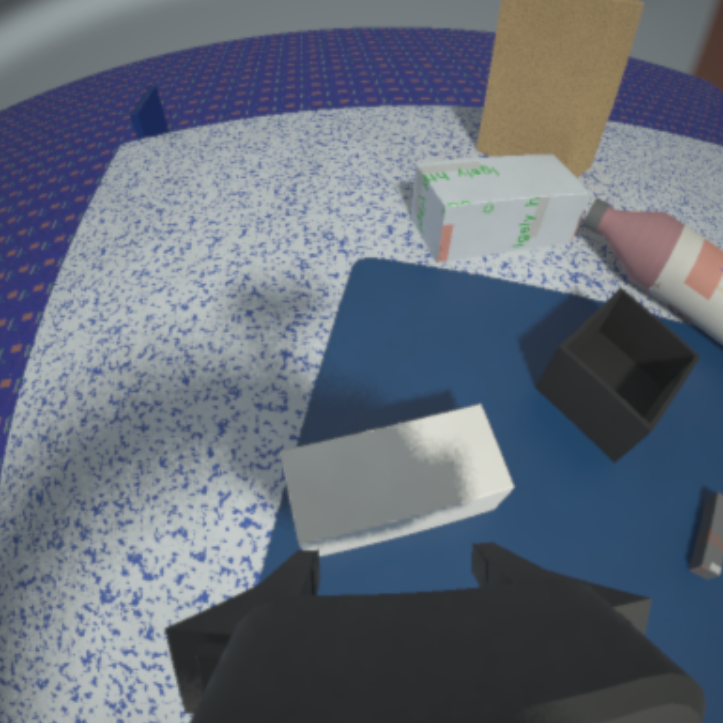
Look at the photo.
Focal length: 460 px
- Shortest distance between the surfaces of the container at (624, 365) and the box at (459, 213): 4 inches
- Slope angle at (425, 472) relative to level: 0 deg
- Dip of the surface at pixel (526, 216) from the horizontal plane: 90 deg
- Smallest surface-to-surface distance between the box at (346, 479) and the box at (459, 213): 6 inches
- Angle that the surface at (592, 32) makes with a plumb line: 0 deg
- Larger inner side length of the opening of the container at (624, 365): 3 inches
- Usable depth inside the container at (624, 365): 2 inches
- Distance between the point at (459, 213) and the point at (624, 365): 7 inches
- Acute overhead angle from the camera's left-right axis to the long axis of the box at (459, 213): 16 deg
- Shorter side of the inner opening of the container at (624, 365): 3 inches
